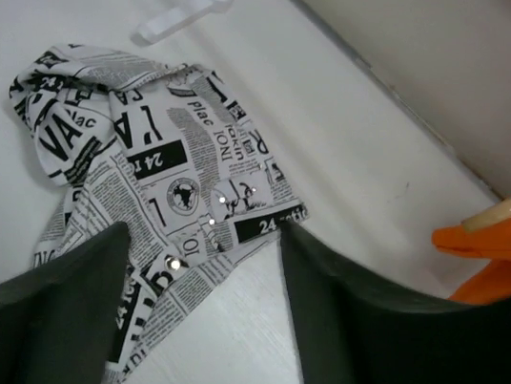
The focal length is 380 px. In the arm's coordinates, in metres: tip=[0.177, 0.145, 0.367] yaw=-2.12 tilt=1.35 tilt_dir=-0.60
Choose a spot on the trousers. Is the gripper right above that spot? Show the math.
Trousers: at (150, 166)
Going straight down, the gripper lands at: (155, 324)
Gap right in the image ≈ -0.021 m
Gap up in the image ≈ 0.180 m
Image right, in the arm's axes = (cos(yaw), sin(yaw)) = (cos(-2.12), sin(-2.12)) = (-0.522, -0.853)
Image up, in the arm's axes = (-sin(yaw), cos(yaw)) = (0.853, -0.522)
Move = gap right · image right + gap up · image up = -0.021 · (-0.522, -0.853) + 0.180 · (0.853, -0.522) = (0.165, -0.076) m
Goal = tip + move = (0.177, 0.145) + (0.165, -0.076) = (0.342, 0.069) m
Distance to move = √(0.165² + (-0.076)²) = 0.182 m
Lined up (within 0.02 m)? 0.182 ≥ 0.02, so no
